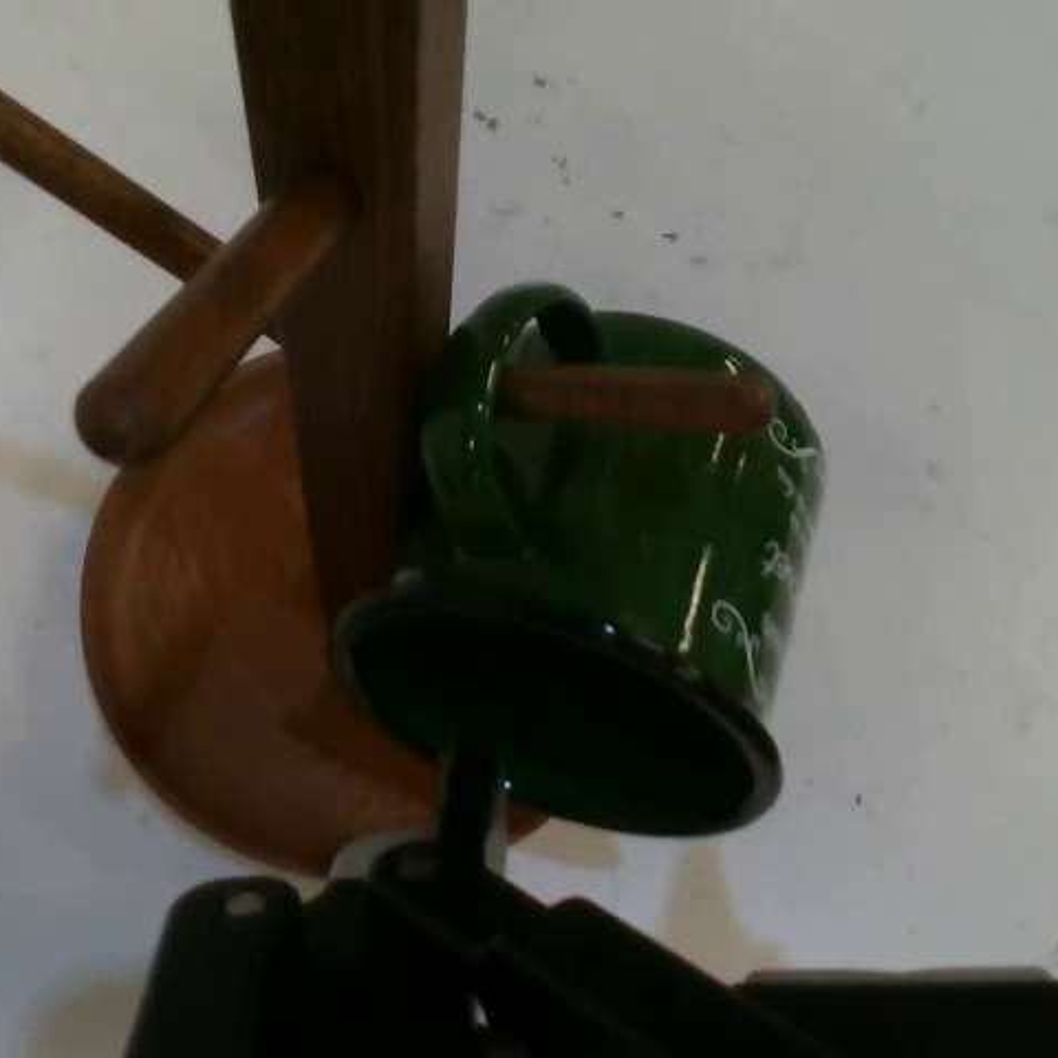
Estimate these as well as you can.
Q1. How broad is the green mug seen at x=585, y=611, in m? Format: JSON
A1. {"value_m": 0.074}

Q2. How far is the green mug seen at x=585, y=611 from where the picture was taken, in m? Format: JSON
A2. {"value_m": 0.227}

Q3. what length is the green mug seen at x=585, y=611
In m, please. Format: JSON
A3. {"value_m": 0.110}

